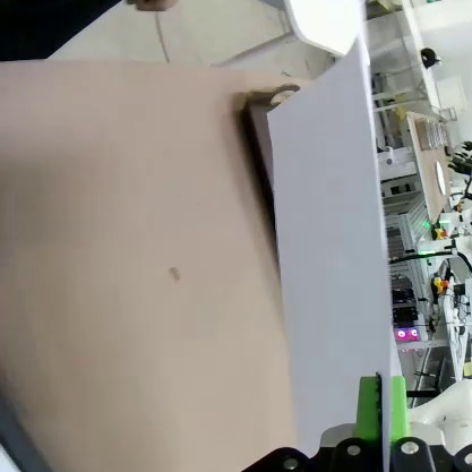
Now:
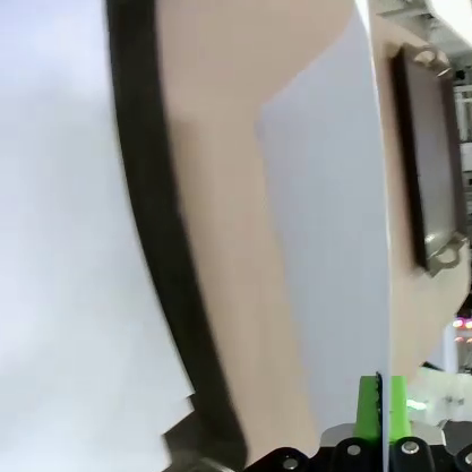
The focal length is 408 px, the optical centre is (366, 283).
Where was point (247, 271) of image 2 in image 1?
[84, 406]
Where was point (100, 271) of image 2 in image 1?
out of view
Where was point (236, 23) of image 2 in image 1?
[25, 150]
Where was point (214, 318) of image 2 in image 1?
[62, 460]
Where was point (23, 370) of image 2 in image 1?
out of view
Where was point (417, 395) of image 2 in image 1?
hidden
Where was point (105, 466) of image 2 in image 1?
out of view
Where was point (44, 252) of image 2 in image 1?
out of view
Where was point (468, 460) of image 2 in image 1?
on the gripper
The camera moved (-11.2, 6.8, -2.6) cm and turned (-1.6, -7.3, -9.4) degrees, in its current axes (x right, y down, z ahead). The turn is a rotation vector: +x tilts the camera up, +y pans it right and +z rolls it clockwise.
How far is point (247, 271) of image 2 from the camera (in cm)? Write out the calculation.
In image 1: (84, 406)
Lens distortion: too large to triangulate
Estimated depth ≈ 33.0 cm
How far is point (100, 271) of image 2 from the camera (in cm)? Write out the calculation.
In image 1: out of view, so can't triangulate
Estimated depth ≈ 20.7 cm
